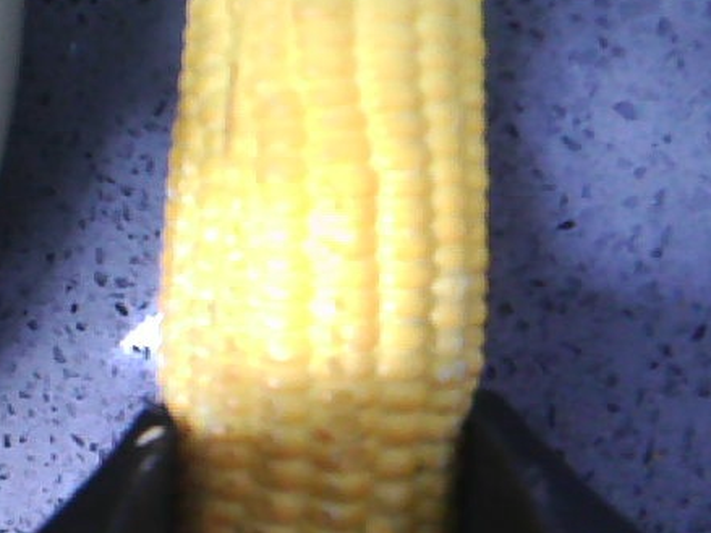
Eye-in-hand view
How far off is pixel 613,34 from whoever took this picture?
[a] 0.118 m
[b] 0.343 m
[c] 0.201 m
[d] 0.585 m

a

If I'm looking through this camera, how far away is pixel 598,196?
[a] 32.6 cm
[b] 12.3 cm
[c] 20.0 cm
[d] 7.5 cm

b

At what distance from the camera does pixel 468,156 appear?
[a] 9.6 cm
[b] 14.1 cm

a

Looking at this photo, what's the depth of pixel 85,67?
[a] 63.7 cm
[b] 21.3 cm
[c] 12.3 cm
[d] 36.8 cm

c

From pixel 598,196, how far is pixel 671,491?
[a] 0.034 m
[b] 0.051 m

b

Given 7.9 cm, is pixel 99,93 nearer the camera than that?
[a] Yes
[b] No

b

